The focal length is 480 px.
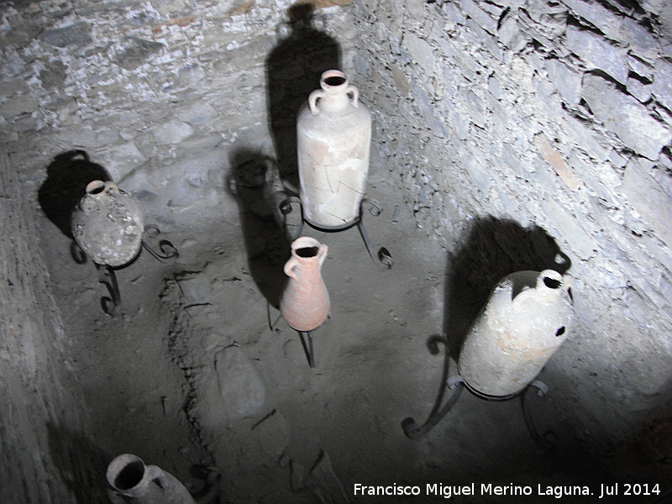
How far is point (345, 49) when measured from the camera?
3.66 meters

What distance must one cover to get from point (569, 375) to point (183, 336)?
221 centimetres

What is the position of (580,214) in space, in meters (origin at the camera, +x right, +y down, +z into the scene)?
(1.05, -0.16, 2.08)

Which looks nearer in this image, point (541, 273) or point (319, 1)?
point (541, 273)

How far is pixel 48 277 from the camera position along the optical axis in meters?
3.17

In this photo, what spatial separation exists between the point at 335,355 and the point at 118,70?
2267mm

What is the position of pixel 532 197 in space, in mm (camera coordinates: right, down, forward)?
(958, -265, 2365)

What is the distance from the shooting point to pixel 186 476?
98.6 inches

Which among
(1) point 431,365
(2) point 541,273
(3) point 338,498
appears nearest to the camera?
(2) point 541,273

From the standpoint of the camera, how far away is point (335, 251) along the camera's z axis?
11.6 feet

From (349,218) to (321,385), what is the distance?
1.04 metres

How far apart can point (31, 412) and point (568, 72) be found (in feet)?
8.42

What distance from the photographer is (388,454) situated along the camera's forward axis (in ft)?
8.73

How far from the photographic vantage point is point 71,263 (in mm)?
3336

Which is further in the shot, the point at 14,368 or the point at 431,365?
the point at 431,365

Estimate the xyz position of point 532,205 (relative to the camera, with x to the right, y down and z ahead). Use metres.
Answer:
(0.97, -0.23, 2.38)

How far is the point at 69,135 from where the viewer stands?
3.22m

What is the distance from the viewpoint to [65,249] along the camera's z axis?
338cm

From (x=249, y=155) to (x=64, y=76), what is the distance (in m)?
1.34

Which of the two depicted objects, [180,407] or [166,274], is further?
[166,274]

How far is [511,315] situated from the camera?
6.77 ft

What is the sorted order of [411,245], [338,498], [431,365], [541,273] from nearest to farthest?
[541,273] → [338,498] → [431,365] → [411,245]

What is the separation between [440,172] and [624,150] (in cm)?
145
